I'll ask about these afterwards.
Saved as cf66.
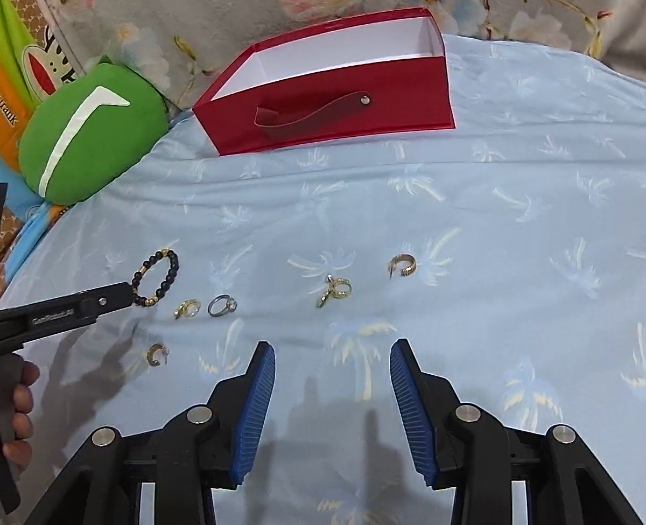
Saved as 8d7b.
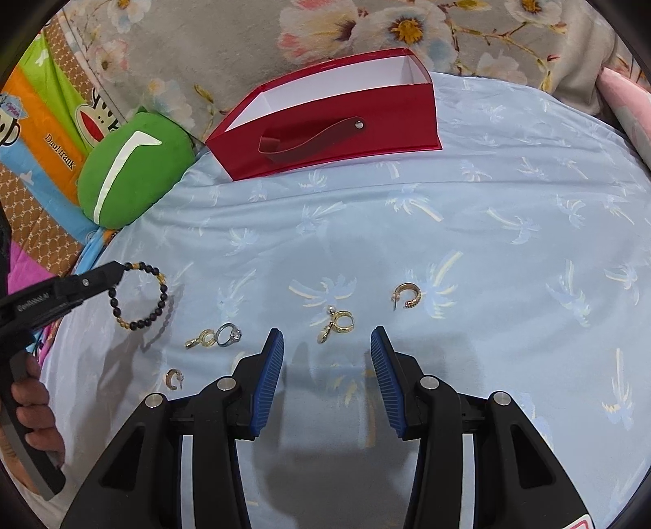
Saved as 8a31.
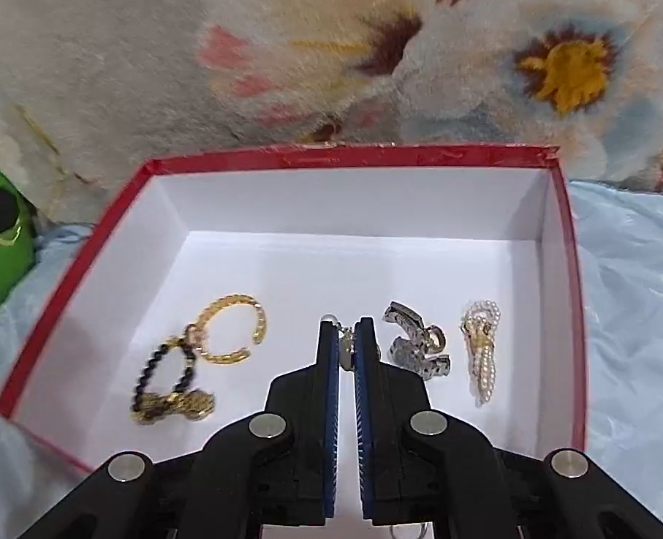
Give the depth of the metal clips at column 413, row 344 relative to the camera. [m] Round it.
0.29 m
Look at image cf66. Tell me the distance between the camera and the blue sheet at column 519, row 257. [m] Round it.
0.20 m
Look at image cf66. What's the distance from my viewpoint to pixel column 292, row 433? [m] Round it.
0.16 m
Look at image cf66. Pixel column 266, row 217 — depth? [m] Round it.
0.30 m
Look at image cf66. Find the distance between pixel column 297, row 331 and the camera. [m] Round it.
0.21 m
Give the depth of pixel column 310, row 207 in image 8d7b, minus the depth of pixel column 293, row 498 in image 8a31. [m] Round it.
0.18 m
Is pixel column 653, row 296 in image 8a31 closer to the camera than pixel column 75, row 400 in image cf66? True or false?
false
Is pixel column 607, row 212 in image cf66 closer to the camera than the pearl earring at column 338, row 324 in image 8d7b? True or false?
false
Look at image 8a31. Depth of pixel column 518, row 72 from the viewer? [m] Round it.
0.26 m
